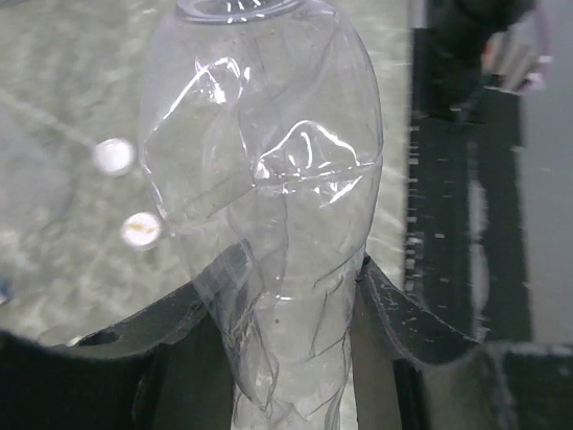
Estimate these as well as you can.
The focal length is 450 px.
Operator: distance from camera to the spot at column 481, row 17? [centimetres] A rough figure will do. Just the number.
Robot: 40
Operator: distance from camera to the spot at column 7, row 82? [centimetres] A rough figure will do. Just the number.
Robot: 43
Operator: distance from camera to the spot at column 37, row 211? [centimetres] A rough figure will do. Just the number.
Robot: 38
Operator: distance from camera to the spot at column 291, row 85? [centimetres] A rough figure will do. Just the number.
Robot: 9
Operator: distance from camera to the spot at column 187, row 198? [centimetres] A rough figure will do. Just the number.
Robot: 9
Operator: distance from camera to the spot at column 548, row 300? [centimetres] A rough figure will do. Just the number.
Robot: 40
